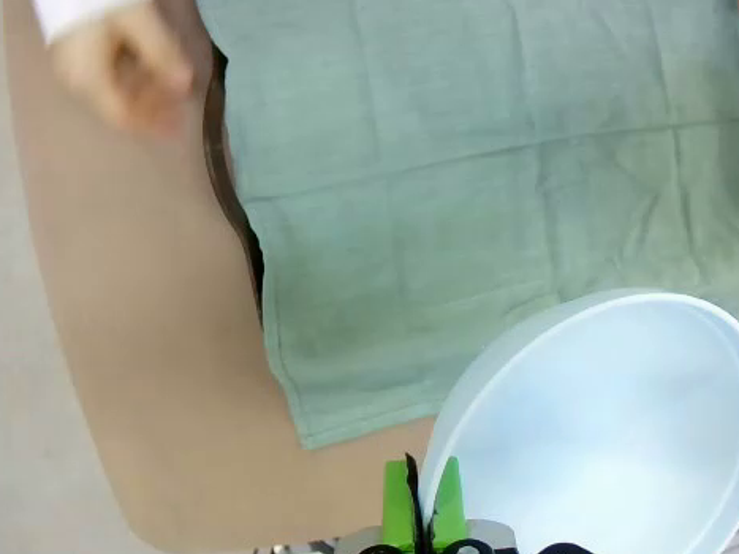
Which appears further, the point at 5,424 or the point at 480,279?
the point at 5,424

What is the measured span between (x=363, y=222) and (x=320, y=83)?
0.100 metres

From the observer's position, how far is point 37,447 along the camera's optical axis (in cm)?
115.2

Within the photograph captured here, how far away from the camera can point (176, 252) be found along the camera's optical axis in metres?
0.383

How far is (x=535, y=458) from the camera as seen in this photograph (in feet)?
0.519

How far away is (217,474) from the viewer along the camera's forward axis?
42.0cm

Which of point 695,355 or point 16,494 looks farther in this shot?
point 16,494

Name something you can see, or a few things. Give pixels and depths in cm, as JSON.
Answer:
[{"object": "dark tray", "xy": [227, 195], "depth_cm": 38.0}, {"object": "pale blue bowl", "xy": [614, 447], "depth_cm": 16.0}, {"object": "green mat", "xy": [488, 147], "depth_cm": 39.2}]

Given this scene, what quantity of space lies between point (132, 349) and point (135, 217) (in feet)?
0.311

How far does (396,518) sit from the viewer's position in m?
0.114

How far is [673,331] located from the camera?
0.143 meters

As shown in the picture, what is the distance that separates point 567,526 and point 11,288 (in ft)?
4.125

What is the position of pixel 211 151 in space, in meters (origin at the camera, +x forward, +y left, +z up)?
(0.374, 0.108, 0.085)

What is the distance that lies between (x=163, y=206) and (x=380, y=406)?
214 millimetres

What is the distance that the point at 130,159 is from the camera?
368 millimetres

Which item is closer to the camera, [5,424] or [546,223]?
[546,223]

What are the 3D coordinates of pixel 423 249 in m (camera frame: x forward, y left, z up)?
(0.402, -0.038, 0.020)

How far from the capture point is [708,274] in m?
0.426
